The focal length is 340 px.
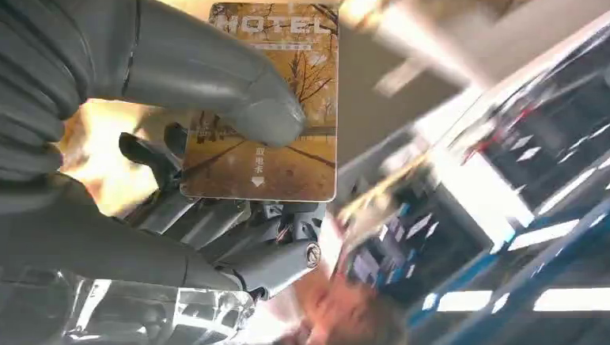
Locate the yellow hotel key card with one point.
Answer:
(301, 167)

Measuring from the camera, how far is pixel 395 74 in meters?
0.44

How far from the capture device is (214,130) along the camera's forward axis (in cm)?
12.6

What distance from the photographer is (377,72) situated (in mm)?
452

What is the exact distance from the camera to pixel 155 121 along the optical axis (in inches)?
18.23

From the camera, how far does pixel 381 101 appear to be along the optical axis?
1.382 feet

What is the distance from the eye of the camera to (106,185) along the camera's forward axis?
551mm

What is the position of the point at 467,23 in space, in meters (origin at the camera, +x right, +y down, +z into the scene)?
(0.390, -0.358, 0.837)

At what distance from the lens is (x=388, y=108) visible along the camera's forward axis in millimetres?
413

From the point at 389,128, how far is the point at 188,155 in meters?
0.31

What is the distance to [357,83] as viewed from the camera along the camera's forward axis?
451 mm

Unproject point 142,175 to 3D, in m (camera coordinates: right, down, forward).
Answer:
(-0.285, 0.005, 0.589)
